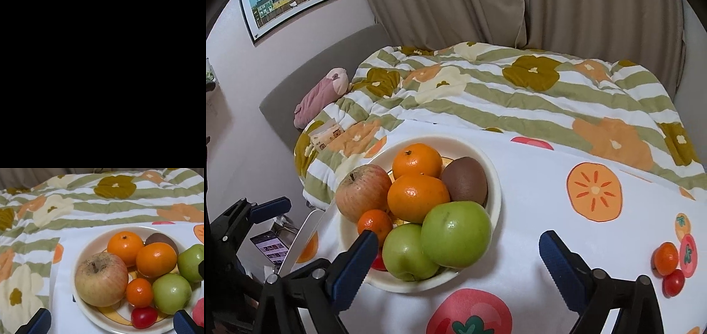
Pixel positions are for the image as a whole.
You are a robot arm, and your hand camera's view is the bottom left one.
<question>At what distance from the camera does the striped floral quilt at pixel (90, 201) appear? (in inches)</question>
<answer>30.7 in</answer>
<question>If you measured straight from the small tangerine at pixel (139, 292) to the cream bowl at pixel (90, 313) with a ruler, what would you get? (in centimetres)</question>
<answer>6.6 cm</answer>
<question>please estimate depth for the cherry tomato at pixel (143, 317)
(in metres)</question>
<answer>0.159 m</answer>
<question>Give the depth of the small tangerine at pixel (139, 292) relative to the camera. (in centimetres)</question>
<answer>15.9 cm</answer>
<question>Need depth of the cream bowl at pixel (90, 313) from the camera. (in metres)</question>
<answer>0.170 m</answer>
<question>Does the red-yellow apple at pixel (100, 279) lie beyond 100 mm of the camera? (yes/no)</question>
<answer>Yes</answer>
